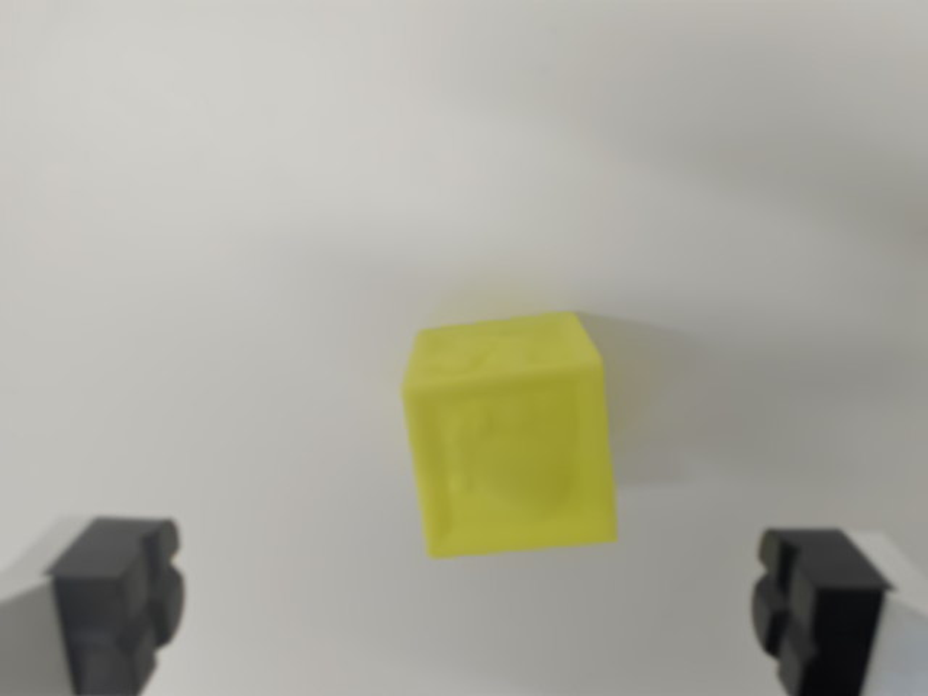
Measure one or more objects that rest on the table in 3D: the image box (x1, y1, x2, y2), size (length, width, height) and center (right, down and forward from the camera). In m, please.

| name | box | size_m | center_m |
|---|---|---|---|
| yellow cube | [403, 313, 616, 557] | [0.057, 0.053, 0.050] | [0.014, 0.023, 0.224] |

